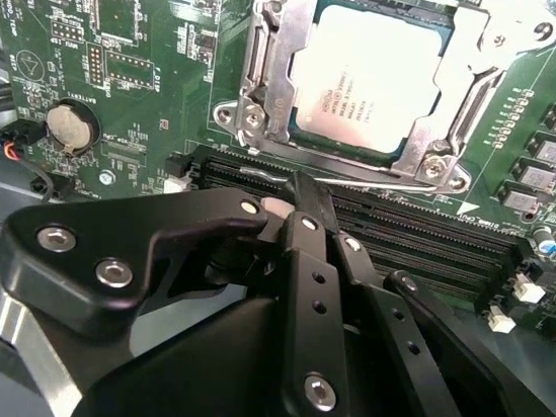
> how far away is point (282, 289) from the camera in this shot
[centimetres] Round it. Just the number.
9
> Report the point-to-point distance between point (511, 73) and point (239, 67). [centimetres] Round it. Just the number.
9
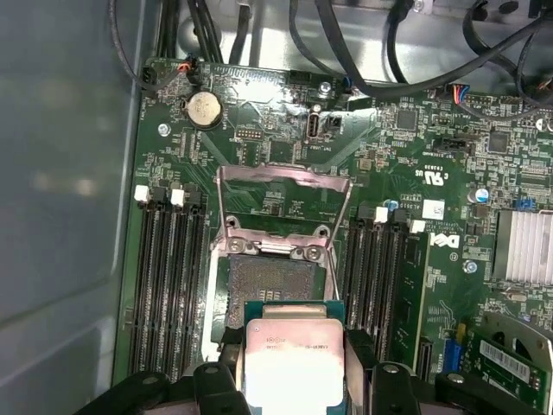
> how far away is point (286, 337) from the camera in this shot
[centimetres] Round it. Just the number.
14
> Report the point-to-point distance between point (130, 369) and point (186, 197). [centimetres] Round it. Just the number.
11
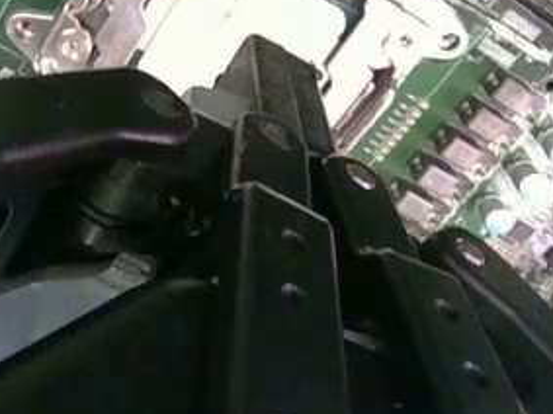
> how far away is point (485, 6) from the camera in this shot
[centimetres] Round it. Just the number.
20
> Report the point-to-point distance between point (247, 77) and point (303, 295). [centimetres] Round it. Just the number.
7
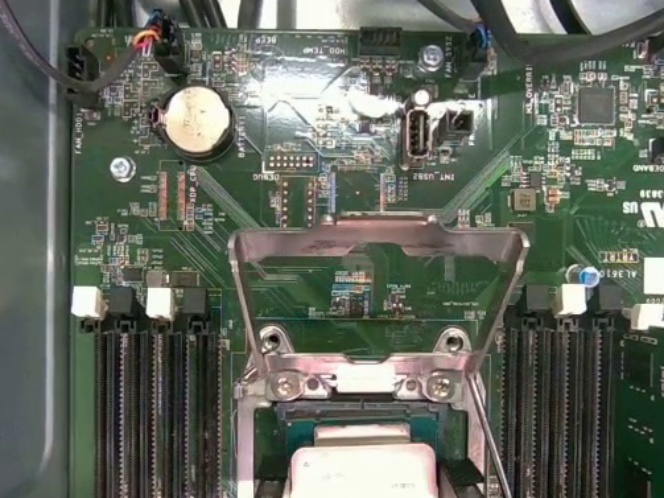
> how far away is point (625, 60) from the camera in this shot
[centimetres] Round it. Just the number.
17
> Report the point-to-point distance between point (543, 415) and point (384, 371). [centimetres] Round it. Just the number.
5
